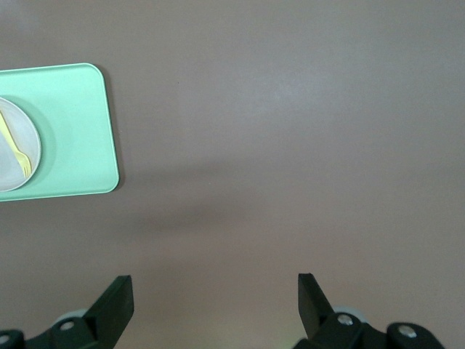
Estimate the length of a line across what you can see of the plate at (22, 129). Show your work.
Actual size ≈ 16.2 cm
Opposite edges: (20, 109), (20, 186)
Size in pixels = 186 - 109 = 77 px
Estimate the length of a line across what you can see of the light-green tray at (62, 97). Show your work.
Actual size ≈ 26.8 cm
Opposite edges: (49, 66), (60, 195)
Size in pixels = √((60 - 49)² + (195 - 66)²) = 129 px
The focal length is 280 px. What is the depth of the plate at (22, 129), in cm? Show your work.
Distance from the camera = focal length · actual size / size in pixels = 280 · 16.2 / 77 = 58.9 cm
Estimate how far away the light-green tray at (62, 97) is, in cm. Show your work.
Distance from the camera = focal length · actual size / size in pixels = 280 · 26.8 / 129 = 58.2 cm
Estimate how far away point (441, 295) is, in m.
0.638
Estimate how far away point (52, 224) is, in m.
0.625
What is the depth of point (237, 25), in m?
0.543
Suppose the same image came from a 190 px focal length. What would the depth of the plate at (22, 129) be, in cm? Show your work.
Distance from the camera = focal length · actual size / size in pixels = 190 · 16.2 / 77 = 40.0 cm
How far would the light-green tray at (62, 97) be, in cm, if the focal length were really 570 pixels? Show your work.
Distance from the camera = focal length · actual size / size in pixels = 570 · 26.8 / 129 = 118.4 cm
